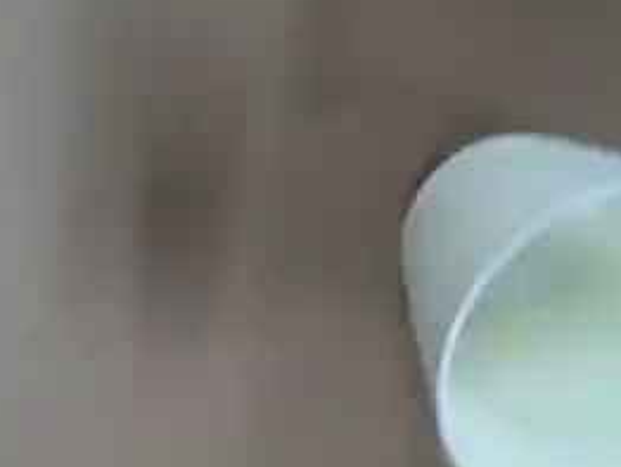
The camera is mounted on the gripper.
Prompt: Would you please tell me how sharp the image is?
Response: The image is blurry and low in detail, especially across the background.

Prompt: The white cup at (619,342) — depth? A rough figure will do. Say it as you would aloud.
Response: twenty-three centimetres

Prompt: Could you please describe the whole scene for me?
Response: A pale, whitish cup with a slight green-blue tint is at the right side of the view, cut off by the edge of the photo, with its open rim facing partly towards the camera. The rest of the view is a plain brownish-grey surface with some soft, darker patches.

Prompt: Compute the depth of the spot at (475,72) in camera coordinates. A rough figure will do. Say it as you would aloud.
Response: twenty-three centimetres

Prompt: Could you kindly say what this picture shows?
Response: It shows a pale cup, partly out of frame on the right, against a plain brownish-grey surface.

